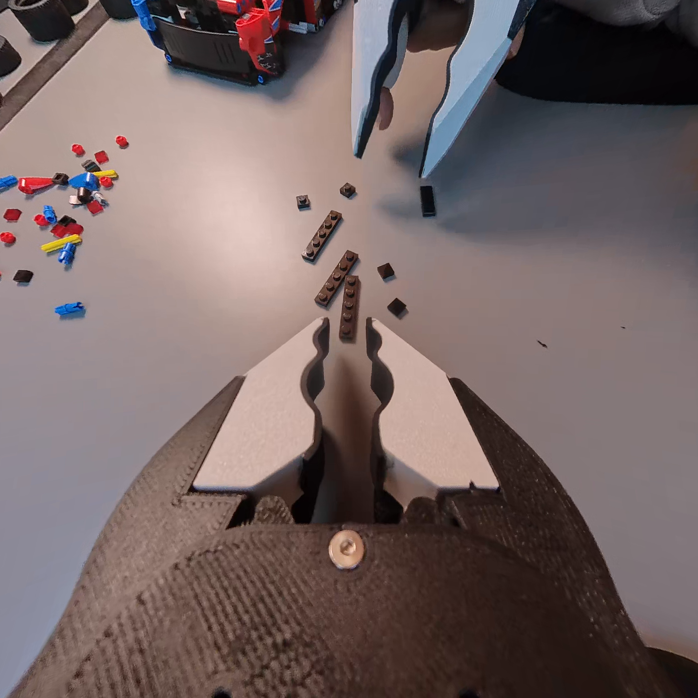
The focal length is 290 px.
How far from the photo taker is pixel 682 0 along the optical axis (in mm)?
186

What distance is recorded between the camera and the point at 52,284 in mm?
189

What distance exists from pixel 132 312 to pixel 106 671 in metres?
0.185

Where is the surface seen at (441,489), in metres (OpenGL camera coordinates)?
(0.020, -0.030, -0.064)

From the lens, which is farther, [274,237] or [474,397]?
[274,237]

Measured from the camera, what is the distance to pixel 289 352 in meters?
0.107

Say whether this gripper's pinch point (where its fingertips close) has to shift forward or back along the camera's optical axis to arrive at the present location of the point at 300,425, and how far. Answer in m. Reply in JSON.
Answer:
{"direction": "back", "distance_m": 0.075}

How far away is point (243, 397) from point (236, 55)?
293mm

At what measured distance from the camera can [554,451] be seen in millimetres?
140

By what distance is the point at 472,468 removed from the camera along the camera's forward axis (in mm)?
68

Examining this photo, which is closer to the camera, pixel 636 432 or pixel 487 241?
pixel 636 432

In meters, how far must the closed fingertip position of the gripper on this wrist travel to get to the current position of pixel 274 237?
0.087

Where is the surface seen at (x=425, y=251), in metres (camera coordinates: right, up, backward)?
(0.048, 0.061, -0.184)

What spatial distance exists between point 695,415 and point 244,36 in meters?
0.367

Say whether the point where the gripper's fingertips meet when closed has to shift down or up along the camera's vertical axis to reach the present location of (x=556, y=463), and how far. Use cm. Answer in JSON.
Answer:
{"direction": "down", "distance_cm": 6.9}

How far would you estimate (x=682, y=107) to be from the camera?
0.707 feet

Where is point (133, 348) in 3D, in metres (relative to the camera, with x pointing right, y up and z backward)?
(-0.125, 0.001, -0.170)

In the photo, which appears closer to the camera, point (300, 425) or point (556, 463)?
point (300, 425)

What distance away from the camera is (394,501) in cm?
13.6

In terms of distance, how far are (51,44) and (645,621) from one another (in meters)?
0.603

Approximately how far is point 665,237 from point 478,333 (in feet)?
0.443

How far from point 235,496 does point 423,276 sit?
6.08 inches

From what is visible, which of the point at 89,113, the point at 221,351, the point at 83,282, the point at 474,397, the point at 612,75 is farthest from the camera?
the point at 89,113

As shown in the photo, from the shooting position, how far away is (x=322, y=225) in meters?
0.191

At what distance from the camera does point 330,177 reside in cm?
21.0

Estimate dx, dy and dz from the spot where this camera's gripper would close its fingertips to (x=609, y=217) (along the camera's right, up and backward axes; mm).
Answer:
(165, 69, -33)

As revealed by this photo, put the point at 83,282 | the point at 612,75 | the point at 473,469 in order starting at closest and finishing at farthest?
the point at 473,469
the point at 83,282
the point at 612,75
